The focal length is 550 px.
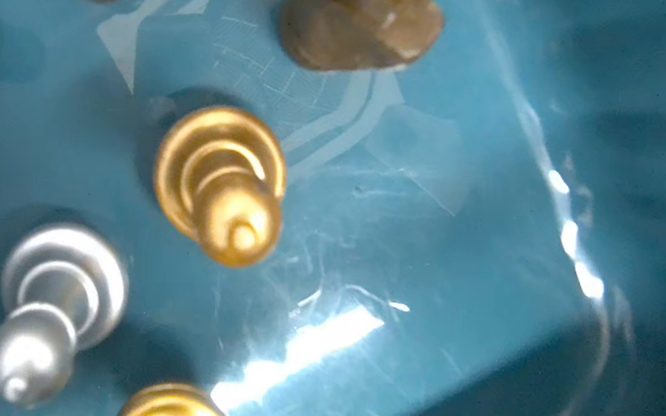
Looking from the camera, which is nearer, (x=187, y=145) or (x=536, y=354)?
(x=187, y=145)

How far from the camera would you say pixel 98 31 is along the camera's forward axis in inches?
3.79

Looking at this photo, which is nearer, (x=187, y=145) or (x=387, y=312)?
(x=187, y=145)

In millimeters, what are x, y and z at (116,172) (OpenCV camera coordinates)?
(-43, -7, 103)

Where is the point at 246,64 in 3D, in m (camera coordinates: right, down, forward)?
(-0.017, -0.026, 0.106)

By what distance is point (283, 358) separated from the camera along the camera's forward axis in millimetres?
122

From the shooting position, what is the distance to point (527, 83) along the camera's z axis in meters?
0.121

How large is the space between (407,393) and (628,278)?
49mm

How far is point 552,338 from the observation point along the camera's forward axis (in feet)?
0.449

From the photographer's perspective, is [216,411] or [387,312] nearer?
[216,411]

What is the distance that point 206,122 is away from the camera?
99 mm

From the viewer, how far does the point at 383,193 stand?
11.9 cm

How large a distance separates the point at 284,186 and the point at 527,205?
0.052 metres

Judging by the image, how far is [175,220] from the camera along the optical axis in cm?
10.3

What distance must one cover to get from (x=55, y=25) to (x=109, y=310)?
0.052 m

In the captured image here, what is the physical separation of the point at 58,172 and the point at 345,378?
0.074 meters

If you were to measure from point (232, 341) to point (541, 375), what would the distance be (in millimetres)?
68

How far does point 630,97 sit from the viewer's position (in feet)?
0.360

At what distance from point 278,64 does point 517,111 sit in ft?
0.158

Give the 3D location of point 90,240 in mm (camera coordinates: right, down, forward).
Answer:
(-46, 6, 98)

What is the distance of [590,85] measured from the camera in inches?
4.54
